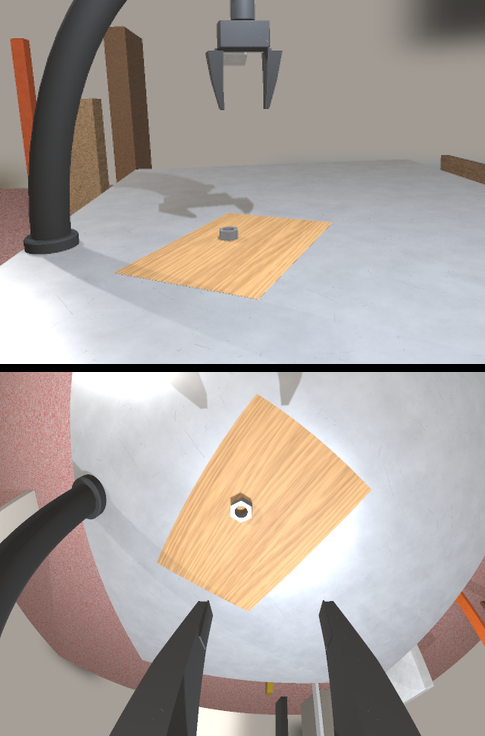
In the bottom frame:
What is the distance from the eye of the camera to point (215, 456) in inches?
11.58

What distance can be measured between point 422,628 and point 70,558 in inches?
93.31

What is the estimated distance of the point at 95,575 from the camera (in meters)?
1.539

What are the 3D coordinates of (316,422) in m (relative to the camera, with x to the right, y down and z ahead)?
(0.100, -0.187, 0.248)

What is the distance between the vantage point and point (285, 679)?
705 mm

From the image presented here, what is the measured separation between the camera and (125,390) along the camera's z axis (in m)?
0.235

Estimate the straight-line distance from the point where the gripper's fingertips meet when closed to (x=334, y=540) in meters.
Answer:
0.269

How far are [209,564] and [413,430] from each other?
441 mm

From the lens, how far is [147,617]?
1.791ft

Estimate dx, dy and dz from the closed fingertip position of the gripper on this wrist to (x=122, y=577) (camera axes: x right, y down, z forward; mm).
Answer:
(-311, 22, 330)

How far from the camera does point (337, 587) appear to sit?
414mm

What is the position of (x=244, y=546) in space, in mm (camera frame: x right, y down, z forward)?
(3, -13, 380)

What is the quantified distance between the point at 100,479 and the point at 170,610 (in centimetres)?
34.4

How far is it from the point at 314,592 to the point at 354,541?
142mm

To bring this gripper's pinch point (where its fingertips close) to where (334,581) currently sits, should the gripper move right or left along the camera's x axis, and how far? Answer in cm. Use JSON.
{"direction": "right", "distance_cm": 17.3}

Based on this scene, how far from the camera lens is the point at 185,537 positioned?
0.380 m

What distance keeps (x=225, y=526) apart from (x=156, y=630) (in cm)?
41.8

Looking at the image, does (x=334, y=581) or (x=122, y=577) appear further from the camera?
(x=122, y=577)

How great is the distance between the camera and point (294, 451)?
27.7 centimetres

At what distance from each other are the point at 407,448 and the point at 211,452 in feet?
1.030

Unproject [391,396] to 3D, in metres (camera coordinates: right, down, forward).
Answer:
(0.216, -0.239, 0.198)

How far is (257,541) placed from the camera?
37.0cm

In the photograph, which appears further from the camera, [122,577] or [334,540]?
[122,577]

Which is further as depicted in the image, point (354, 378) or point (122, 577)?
point (122, 577)
